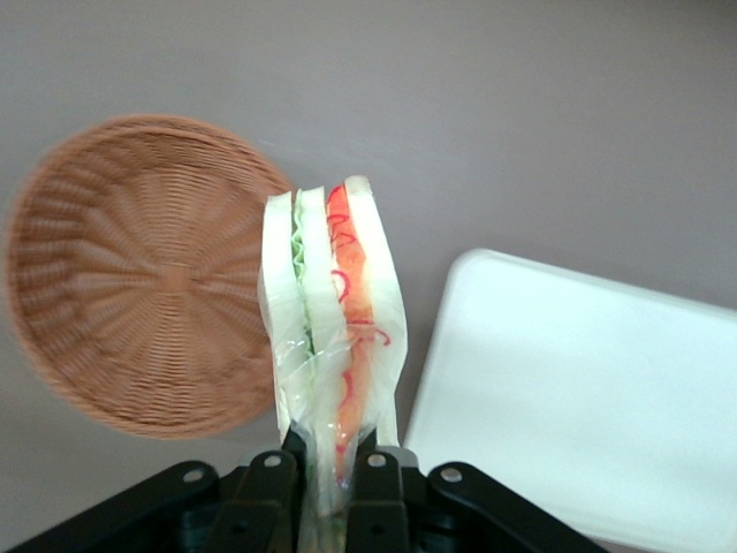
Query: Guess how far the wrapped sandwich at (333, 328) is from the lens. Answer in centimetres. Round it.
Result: 15 cm.
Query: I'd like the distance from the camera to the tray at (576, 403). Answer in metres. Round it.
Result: 0.46 m.
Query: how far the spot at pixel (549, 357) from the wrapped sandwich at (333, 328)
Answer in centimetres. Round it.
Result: 37 cm.
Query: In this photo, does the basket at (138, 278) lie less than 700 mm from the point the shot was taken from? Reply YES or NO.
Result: YES.
